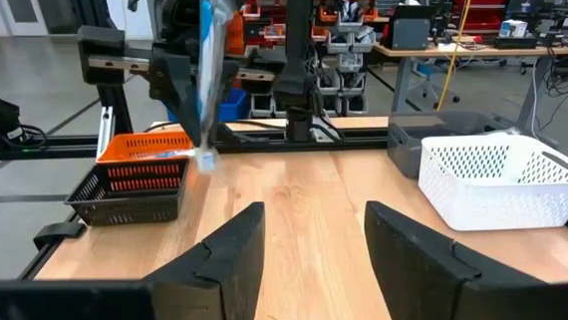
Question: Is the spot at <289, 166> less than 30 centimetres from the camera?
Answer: no

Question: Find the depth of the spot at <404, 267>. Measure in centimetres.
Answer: The depth is 8 centimetres.

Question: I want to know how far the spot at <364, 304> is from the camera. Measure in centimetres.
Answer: Estimated at 35 centimetres.

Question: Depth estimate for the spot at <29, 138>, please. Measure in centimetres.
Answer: That's 67 centimetres.

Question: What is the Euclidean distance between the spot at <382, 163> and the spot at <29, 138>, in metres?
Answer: Close to 0.74 metres.

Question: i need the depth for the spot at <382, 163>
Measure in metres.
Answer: Around 0.63 metres.

